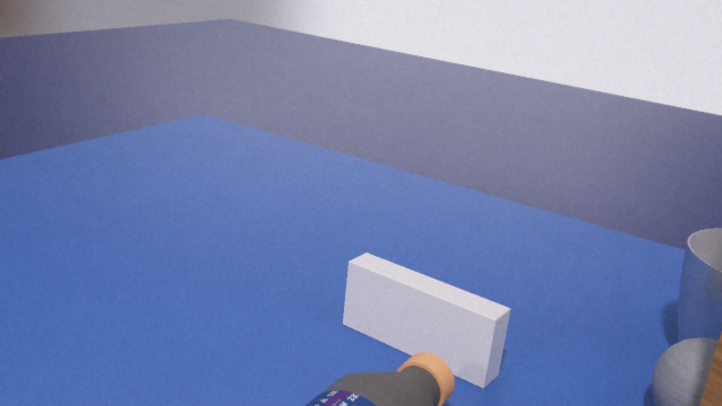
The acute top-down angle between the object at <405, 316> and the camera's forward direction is 56 deg.
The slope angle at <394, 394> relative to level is 20 deg.
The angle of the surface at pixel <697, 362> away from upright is 53 deg.
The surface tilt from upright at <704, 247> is 3 deg.
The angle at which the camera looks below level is 21 deg.
